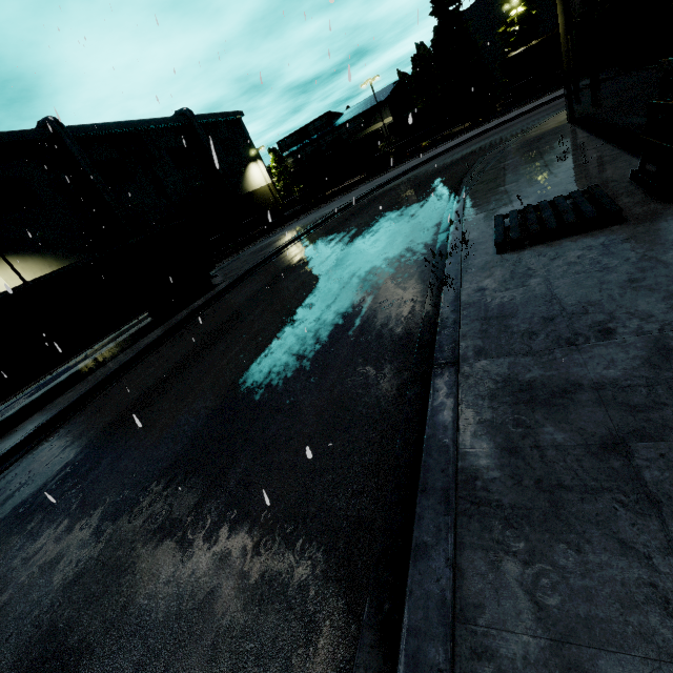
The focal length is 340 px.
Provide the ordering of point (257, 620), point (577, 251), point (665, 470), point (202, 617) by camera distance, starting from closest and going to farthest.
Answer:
point (665, 470), point (257, 620), point (202, 617), point (577, 251)

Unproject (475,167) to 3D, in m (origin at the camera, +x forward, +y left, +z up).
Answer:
(15.67, -6.49, 7.86)

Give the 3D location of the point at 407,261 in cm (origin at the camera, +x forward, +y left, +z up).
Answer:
(939, -198, 210)

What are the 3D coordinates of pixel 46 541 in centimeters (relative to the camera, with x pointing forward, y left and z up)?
(524, 451, -319)

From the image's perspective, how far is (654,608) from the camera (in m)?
1.85

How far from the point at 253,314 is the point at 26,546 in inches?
296

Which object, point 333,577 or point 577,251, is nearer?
point 333,577

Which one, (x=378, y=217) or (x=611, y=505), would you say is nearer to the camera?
(x=611, y=505)

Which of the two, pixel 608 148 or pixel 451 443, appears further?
pixel 608 148

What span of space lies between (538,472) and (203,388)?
22.7 ft

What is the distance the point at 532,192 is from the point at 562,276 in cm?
531

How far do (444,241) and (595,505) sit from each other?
7.99m

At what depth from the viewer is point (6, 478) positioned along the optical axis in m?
8.10

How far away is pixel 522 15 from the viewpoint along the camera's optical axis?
127 feet

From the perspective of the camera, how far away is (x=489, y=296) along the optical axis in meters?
5.41

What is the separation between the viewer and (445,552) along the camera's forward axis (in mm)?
2492

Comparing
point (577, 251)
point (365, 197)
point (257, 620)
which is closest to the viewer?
point (257, 620)

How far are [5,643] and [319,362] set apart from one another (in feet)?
17.4

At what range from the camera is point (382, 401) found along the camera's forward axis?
4730mm

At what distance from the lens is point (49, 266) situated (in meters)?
28.8

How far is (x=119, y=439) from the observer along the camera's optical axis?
24.1ft

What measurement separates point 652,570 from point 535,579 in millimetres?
634

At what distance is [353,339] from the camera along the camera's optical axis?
672 centimetres
